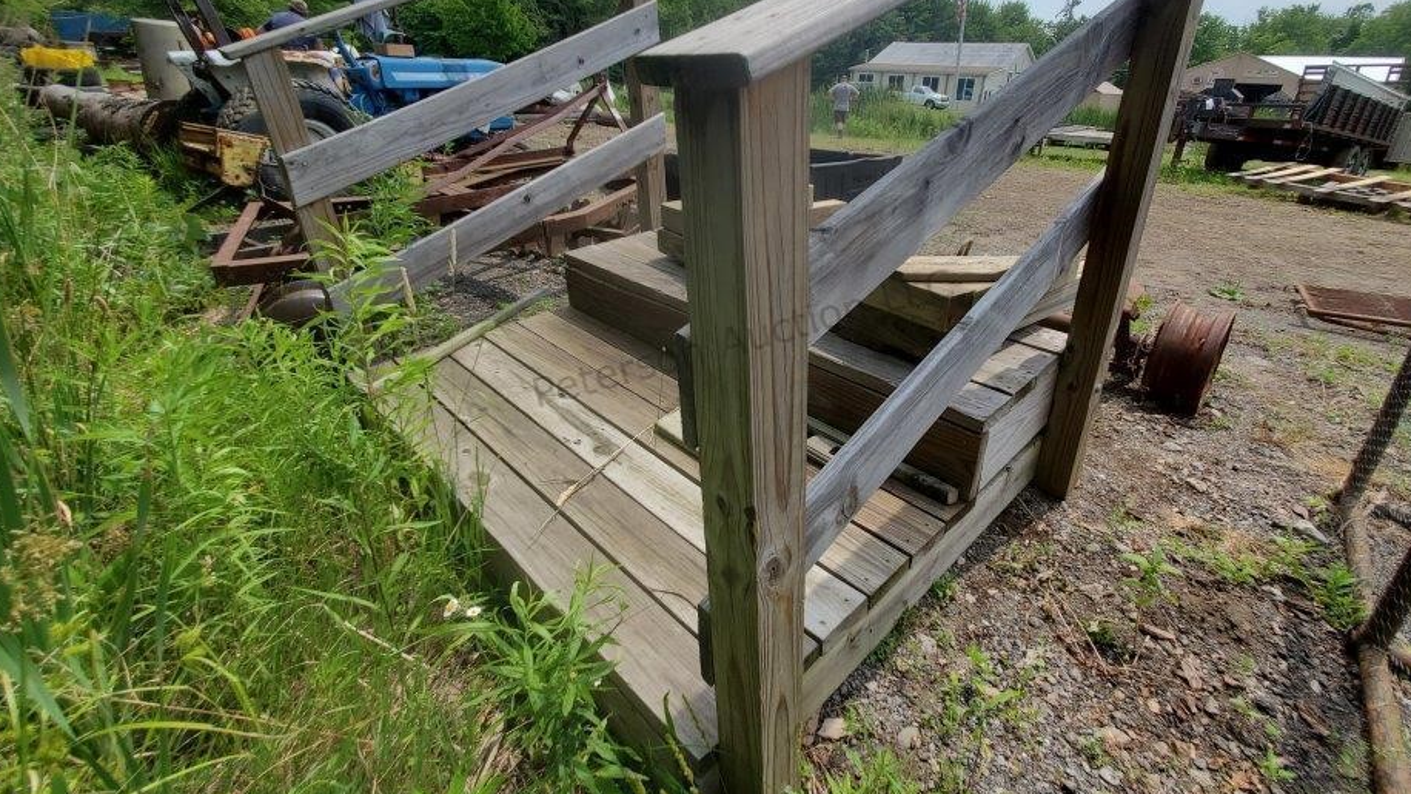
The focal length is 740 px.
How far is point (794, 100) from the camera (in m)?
0.851
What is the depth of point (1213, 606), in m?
1.673
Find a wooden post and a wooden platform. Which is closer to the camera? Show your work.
Wooden post: at (752, 413), depth: about 92.5 cm
Wooden platform: at (641, 514), depth: about 165.2 cm
Comparison: 92.5 < 165.2
Answer: wooden post
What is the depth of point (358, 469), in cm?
152.7
